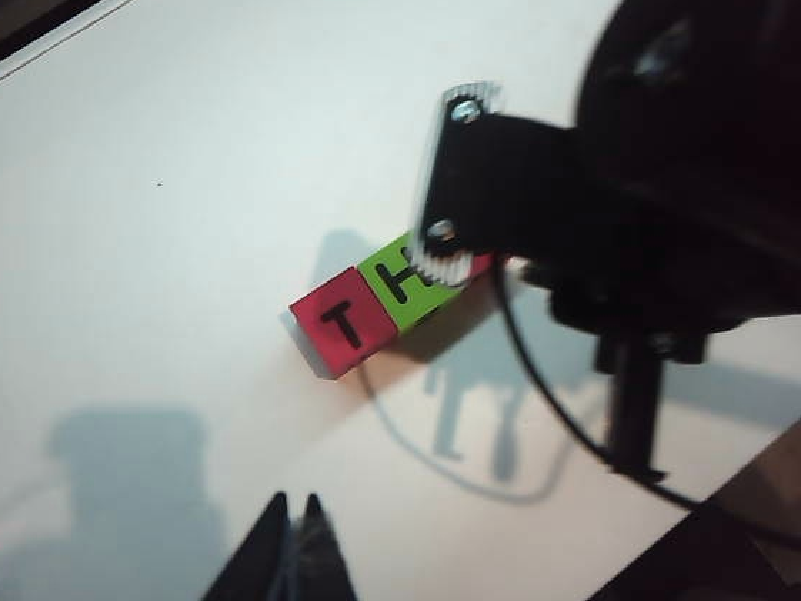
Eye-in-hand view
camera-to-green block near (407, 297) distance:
41.1 cm
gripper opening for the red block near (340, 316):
4.9 cm
